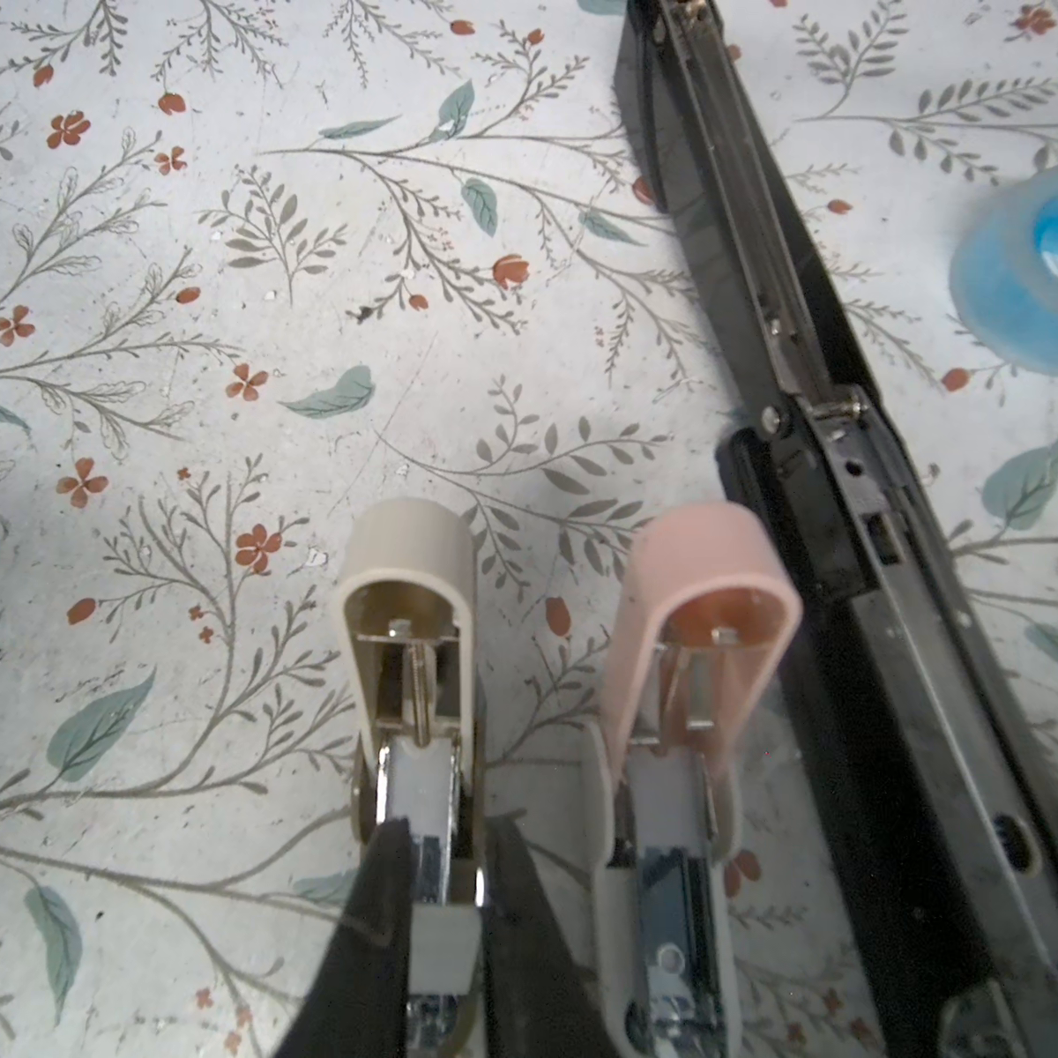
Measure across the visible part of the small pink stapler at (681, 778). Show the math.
Actual size ≈ 2.9 cm
Endpoints: (585, 765), (738, 786)
Apparent size = √((738 − 585)² + (786 − 765)²) = 154 px
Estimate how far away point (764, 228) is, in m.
0.153
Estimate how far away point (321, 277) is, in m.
0.191
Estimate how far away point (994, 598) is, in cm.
14.8
